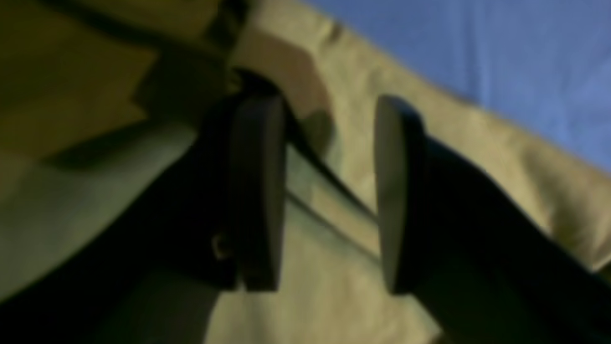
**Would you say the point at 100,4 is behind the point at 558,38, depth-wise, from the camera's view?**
No

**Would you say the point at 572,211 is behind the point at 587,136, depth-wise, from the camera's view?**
No

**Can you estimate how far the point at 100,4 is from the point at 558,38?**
About 155 millimetres

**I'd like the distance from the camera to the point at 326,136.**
About 138 millimetres

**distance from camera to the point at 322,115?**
About 136 millimetres

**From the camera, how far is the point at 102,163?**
About 119 millimetres

